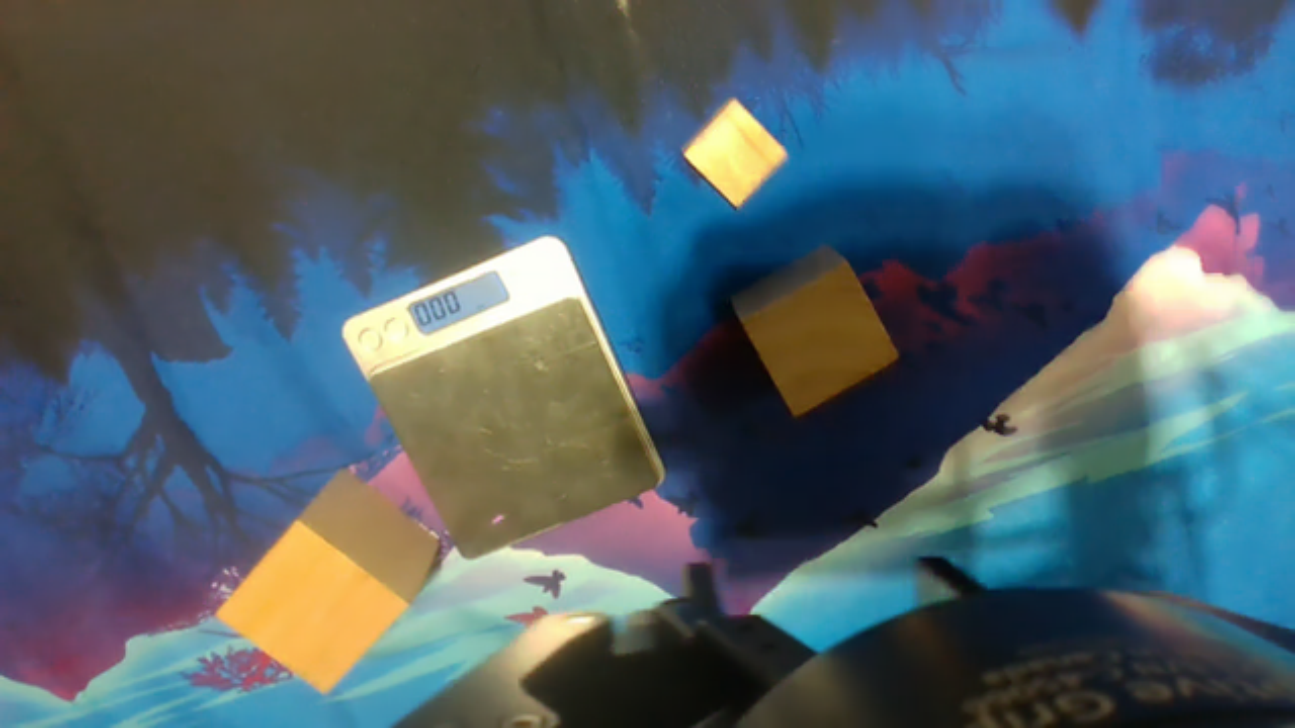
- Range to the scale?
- 16 inches
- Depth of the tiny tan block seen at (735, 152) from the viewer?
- 14 inches
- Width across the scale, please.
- 4 inches
